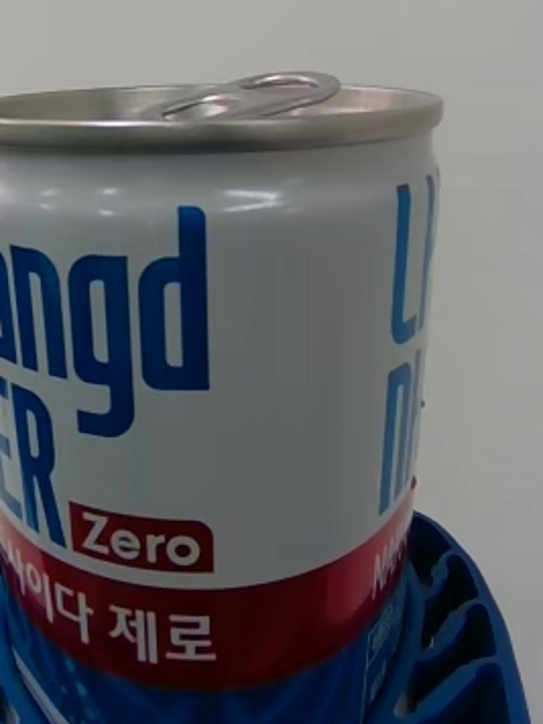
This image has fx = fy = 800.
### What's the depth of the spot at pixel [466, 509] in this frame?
521 millimetres

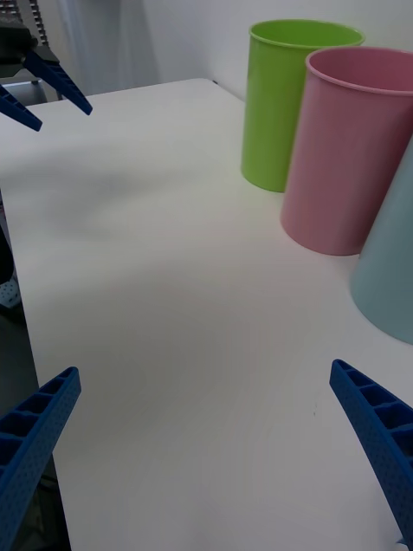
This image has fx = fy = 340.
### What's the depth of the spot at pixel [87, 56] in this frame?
1822 millimetres

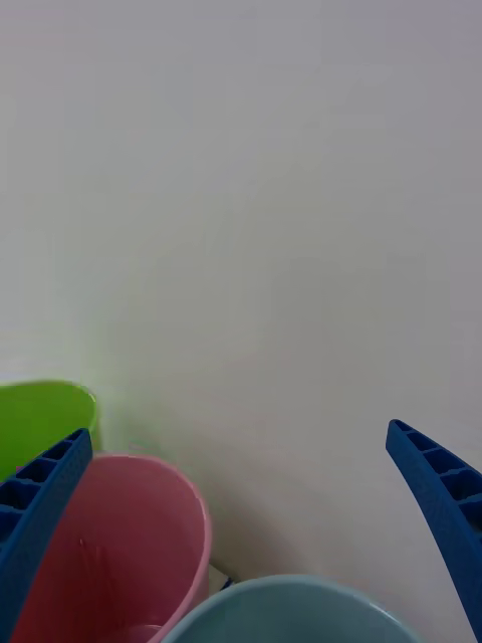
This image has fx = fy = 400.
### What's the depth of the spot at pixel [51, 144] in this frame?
428 millimetres

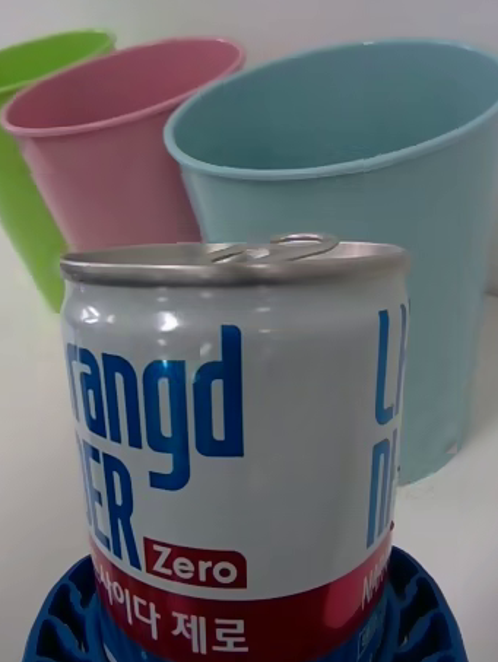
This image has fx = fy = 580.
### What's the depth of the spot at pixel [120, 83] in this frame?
458 millimetres

